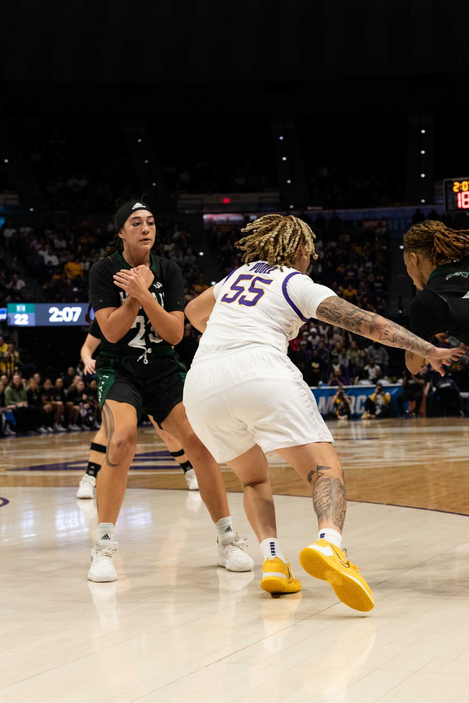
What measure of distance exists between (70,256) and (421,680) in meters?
23.1

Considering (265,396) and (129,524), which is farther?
(129,524)

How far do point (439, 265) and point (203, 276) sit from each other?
69.2 ft

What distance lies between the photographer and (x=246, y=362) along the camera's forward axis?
11.1 feet

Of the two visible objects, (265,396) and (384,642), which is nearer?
(384,642)

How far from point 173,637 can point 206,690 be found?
0.62 meters

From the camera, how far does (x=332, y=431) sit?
14.3 m

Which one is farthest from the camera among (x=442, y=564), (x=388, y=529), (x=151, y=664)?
(x=388, y=529)

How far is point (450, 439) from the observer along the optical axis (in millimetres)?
12000

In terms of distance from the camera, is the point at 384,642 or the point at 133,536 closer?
the point at 384,642

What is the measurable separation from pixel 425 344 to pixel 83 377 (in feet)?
52.8

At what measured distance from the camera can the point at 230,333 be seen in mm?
3529

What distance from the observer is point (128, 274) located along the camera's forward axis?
3.94 m

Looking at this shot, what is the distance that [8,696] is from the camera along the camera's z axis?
2.36 meters

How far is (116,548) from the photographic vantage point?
423 centimetres

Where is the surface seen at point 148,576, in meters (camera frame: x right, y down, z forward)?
(-0.45, 1.17, 4.06)

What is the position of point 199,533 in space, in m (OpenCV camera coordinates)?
(-0.24, 1.21, 5.19)

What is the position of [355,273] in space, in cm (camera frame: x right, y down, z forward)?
(390, -251, 2517)

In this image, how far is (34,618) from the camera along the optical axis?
130 inches

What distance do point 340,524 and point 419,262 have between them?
142 centimetres

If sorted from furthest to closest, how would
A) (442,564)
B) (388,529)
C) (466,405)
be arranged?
(466,405), (388,529), (442,564)

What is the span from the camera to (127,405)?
13.7 ft

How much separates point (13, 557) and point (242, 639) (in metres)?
2.20
